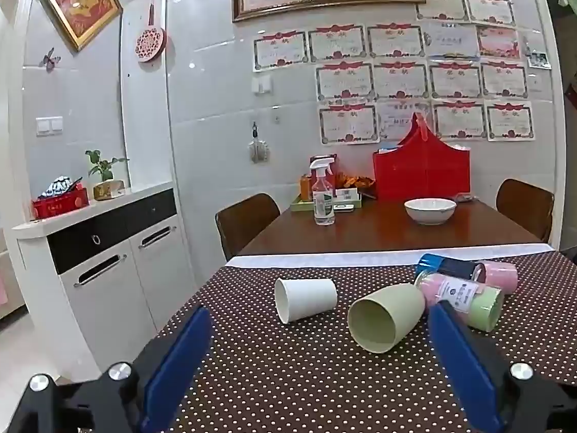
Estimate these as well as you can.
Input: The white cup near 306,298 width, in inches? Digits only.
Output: 2.4
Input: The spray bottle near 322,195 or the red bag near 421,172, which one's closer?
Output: spray bottle
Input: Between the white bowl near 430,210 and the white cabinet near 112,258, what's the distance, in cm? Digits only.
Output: 123.4
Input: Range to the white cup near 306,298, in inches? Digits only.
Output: 18.8
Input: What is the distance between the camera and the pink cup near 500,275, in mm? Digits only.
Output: 455
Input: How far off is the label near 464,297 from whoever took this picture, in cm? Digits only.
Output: 40.1
